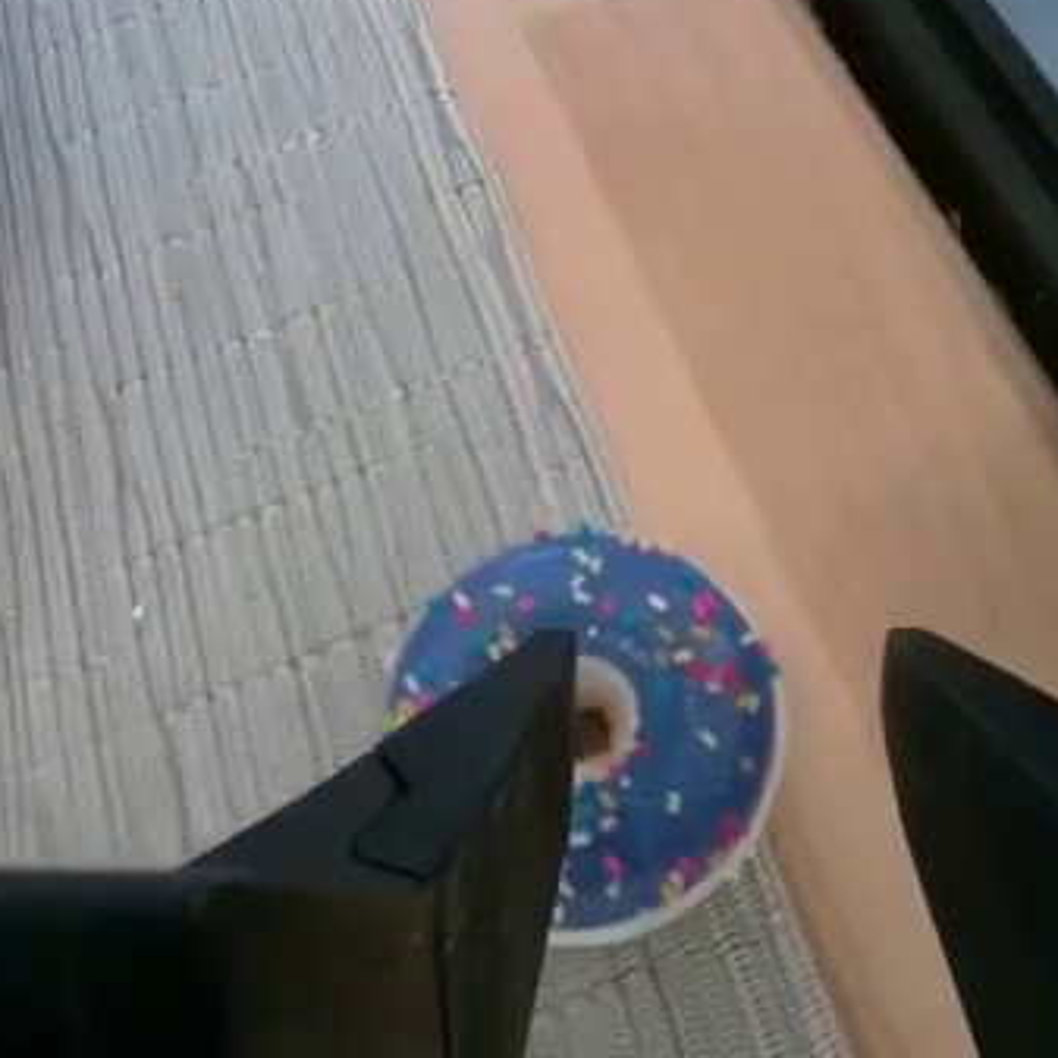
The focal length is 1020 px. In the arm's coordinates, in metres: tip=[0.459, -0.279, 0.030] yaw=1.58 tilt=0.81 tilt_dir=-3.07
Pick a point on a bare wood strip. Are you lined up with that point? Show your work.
Bare wood strip: at (792, 340)
Where the gripper would land if lowered straight down: (736, 717)
Error right in the image ≈ 0.013 m
Error up in the image ≈ 0.066 m
Image right, in the arm's axes = (cos(yaw), sin(yaw)) = (cos(1.58), sin(1.58)) = (-0.009, 1.000)
Image up, in the arm's axes = (-sin(yaw), cos(yaw)) = (-1.000, -0.009)
Move = error right × image right + error up × image up = 0.013 × (-0.009, 1.000) + 0.066 × (-1.000, -0.009) = (-0.066, 0.012) m
Target = tip + move = (0.459, -0.279) + (-0.066, 0.012) = (0.393, -0.267) m
Distance to move = √((-0.066)² + 0.012²) = 0.067 m
Lined up (within 0.02 m)? 0.067 ≥ 0.02, so no
